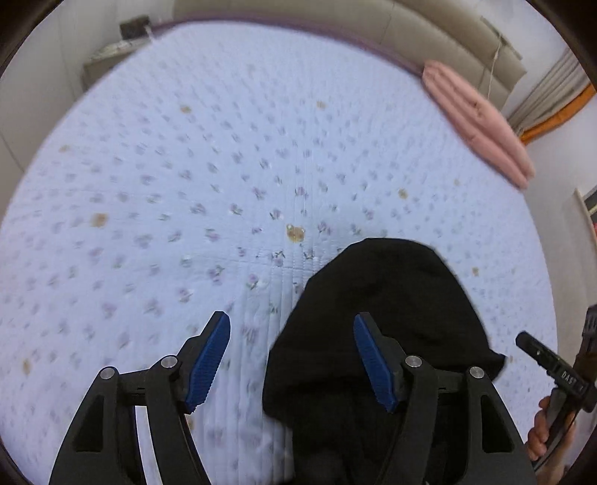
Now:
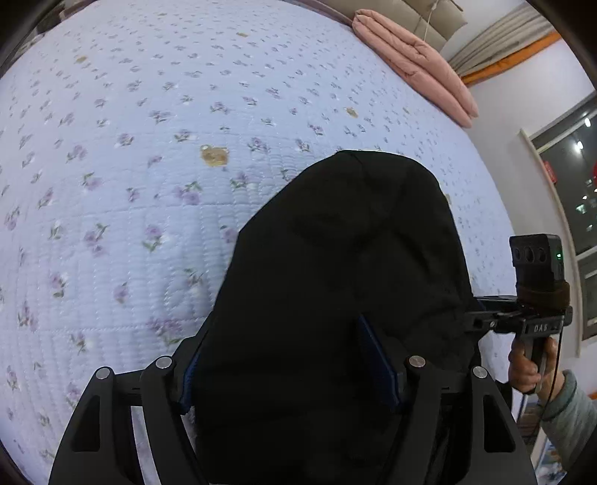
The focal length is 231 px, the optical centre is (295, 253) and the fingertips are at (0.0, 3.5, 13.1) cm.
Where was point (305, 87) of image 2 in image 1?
[367, 169]
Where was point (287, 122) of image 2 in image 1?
[348, 208]
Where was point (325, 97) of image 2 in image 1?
[383, 179]
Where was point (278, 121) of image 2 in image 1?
[342, 207]
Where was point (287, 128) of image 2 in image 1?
[347, 213]
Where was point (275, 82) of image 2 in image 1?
[344, 165]
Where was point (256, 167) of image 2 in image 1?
[321, 245]
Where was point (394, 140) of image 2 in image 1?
[435, 219]
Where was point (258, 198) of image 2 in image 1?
[318, 267]
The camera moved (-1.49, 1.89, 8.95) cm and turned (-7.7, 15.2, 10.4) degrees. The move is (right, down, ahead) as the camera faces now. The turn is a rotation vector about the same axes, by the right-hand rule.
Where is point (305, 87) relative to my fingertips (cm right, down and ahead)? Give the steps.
Match in image 1: (367, 169)
Lens distortion: too large to triangulate
Depth by eye: about 21.5 cm
Right of the camera: about 1.2 cm
Down from the camera: about -19.2 cm
From the fingertips = (right, down, depth) - fingertips = (1.2, -19.2, 21.5) - (0.0, 3.5, 13.1) = (1.2, -22.7, 8.4) cm
Would closing now pinch that exact spot? no
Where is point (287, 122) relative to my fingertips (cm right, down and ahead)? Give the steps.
Match in image 1: (348, 208)
Lens distortion: too large to triangulate
Depth by eye: about 17.8 cm
Right of the camera: about -0.7 cm
Down from the camera: about -11.4 cm
From the fingertips = (right, down, depth) - fingertips = (-0.7, -11.4, 17.8) - (0.0, 3.5, 13.1) = (-0.7, -14.9, 4.7) cm
Would closing now pinch that exact spot? no
